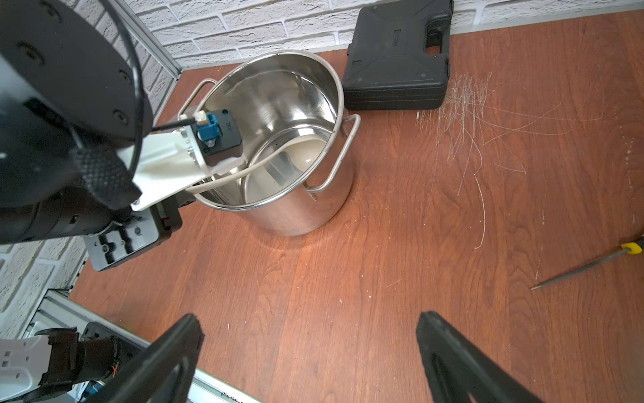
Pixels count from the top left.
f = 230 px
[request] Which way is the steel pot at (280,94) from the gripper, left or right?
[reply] left
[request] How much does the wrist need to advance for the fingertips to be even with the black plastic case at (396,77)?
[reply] 39.9 cm
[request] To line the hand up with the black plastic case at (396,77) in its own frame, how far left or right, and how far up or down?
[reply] 15.2 cm to the right, 8.7 cm up
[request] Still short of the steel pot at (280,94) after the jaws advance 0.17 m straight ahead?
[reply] yes
